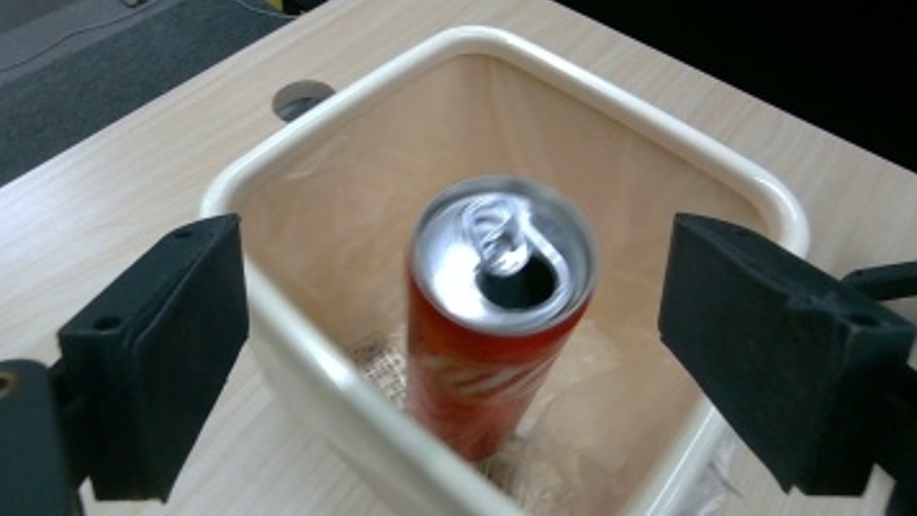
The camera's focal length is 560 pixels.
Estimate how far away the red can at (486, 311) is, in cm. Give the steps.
True size ≈ 5.0 cm
Endpoints: (409, 267), (555, 352)
Size in pixels = sqrt((555 - 409)^2 + (352 - 267)^2) = 169 px
Distance = focal length * true size / size in pixels = 560 * 5.0 / 169 = 16.6 cm
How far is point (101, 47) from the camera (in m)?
1.466
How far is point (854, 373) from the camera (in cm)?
6.3
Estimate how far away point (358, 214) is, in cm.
25.0
